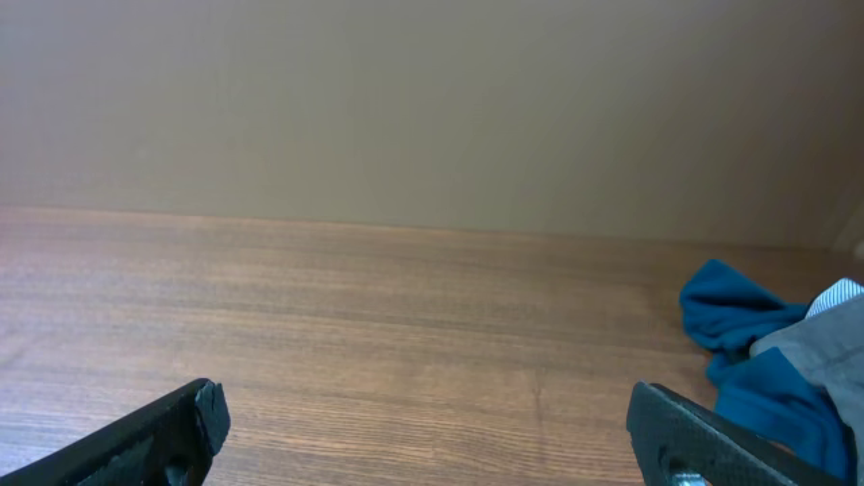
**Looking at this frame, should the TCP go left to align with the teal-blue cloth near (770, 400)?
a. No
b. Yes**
a. No

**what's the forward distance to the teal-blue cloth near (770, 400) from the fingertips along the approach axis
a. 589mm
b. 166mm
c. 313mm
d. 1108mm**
b. 166mm

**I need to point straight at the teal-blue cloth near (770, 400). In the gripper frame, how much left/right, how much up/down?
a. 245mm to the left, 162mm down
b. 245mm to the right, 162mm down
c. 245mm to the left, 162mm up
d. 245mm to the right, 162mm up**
b. 245mm to the right, 162mm down

